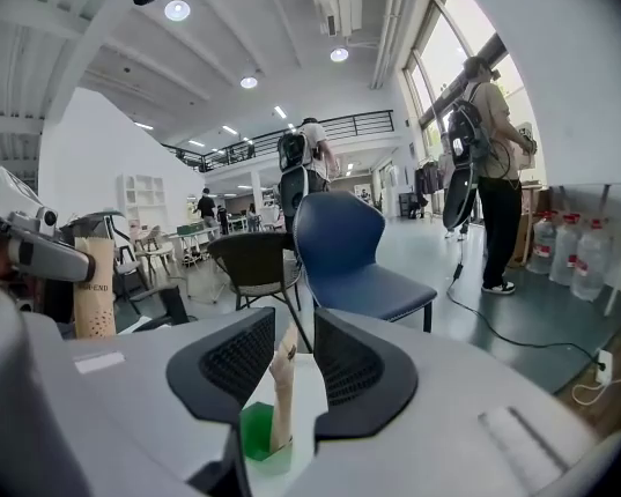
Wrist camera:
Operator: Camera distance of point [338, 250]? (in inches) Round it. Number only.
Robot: 32
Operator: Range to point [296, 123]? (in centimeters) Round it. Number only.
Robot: 529
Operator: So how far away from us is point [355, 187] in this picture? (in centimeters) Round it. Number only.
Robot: 696
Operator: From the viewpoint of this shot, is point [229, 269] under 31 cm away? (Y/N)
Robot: N
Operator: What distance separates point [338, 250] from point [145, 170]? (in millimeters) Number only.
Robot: 4117
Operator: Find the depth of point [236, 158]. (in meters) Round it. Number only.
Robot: 6.10
